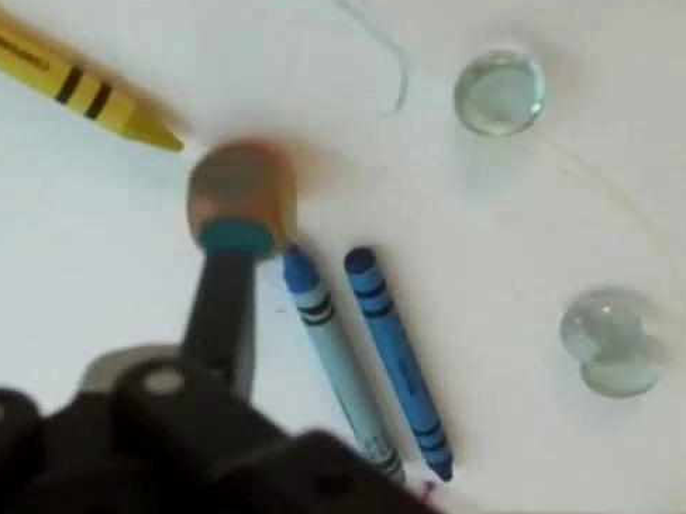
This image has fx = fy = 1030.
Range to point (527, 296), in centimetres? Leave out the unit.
24.6
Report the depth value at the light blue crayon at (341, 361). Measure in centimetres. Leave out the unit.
25.6
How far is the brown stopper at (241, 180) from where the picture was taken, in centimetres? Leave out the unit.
21.4
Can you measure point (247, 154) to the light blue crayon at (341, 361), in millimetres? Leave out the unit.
64
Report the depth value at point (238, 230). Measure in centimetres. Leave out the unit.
21.1
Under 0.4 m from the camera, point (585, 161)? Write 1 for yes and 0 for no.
1
